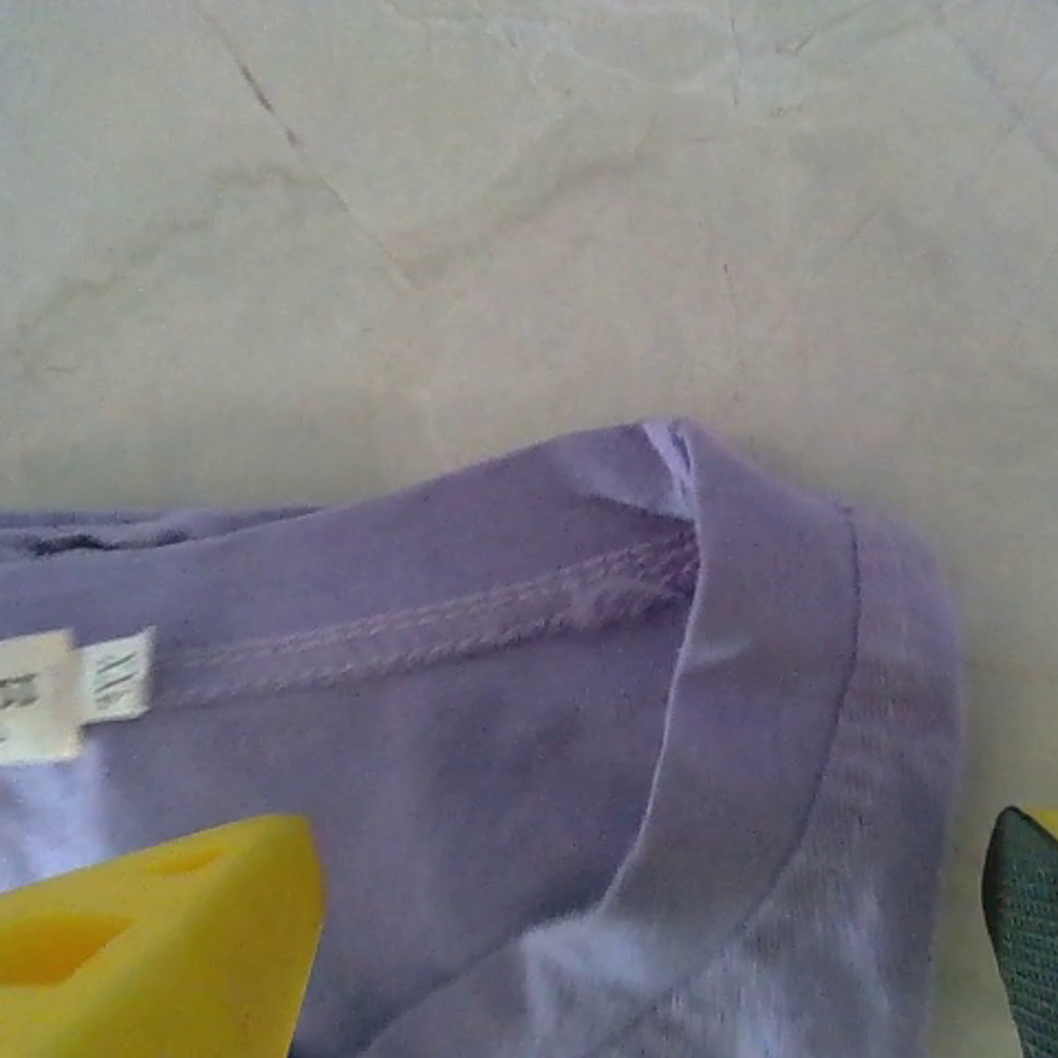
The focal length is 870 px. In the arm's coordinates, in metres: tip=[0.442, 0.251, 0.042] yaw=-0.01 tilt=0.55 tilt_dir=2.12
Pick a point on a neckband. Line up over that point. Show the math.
Neckband: at (783, 662)
Going straight down, the gripper lands at: (659, 852)
Error right in the picture ≈ 0.014 m
Error up in the picture ≈ 0.020 m
Picture right, in the arm's axes = (cos(yaw), sin(yaw)) = (cos(-0.01), sin(-0.01)) = (1.000, -0.010)
Picture up, in the arm's axes = (-sin(yaw), cos(yaw)) = (0.010, 1.000)
Move = error right * picture right + error up * picture up = 0.014 * (1.000, -0.010) + 0.020 * (0.010, 1.000) = (0.014, 0.020) m
New position = tip + move = (0.442, 0.251) + (0.014, 0.020) = (0.456, 0.271) m
Length of the move = sqrt(0.014^2 + 0.020^2) = 0.024 m
Lined up before the move (within 0.02 m)? 0.024 >= 0.02, so no
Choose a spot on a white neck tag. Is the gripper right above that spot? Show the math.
White neck tag: at (12, 702)
Going straight down, the gripper lands at: (659, 852)
Error right in the picture ≈ -0.086 m
Error up in the picture ≈ 0.014 m
Picture right, in the arm's axes = (cos(yaw), sin(yaw)) = (cos(-0.01), sin(-0.01)) = (1.000, -0.010)
Picture up, in the arm's axes = (-sin(yaw), cos(yaw)) = (0.010, 1.000)
Move = error right * picture right + error up * picture up = -0.086 * (1.000, -0.010) + 0.014 * (0.010, 1.000) = (-0.086, 0.015) m
New position = tip + move = (0.442, 0.251) + (-0.086, 0.015) = (0.356, 0.266) m
Length of the move = sqrt((-0.086)^2 + 0.015^2) = 0.087 m
Lined up (within 0.02 m)? 0.087 >= 0.02, so no
